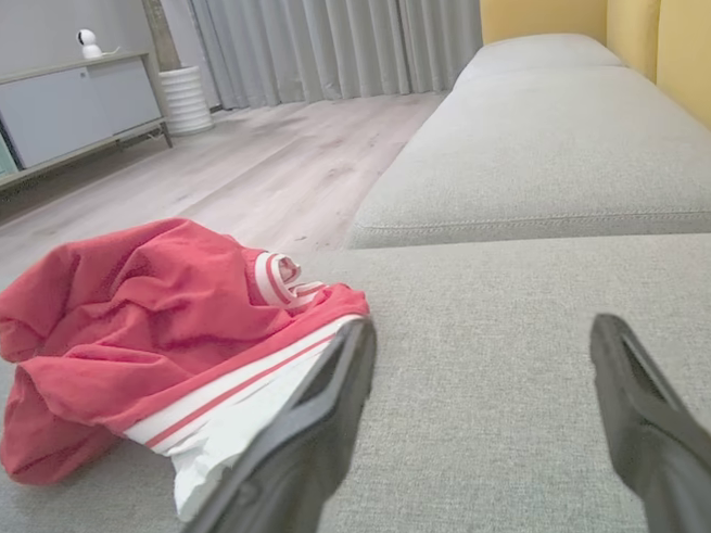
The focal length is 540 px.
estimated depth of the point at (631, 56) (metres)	1.62
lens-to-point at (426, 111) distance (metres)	3.07
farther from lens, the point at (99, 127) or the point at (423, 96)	point at (423, 96)
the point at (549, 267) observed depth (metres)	0.40
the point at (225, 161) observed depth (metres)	2.70
